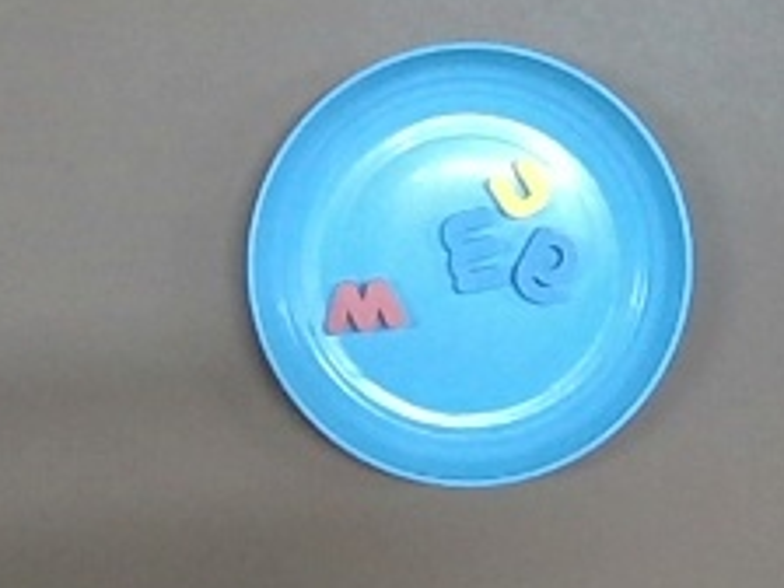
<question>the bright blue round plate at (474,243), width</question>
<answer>~19.6 centimeters</answer>
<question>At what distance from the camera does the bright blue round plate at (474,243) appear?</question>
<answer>~61.7 centimeters</answer>
